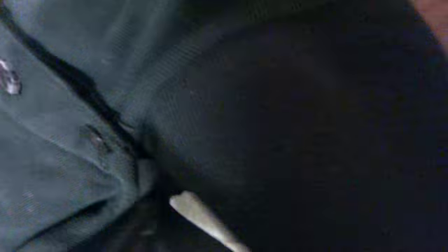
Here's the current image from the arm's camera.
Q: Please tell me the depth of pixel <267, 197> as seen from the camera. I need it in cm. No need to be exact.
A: approx. 10 centimetres
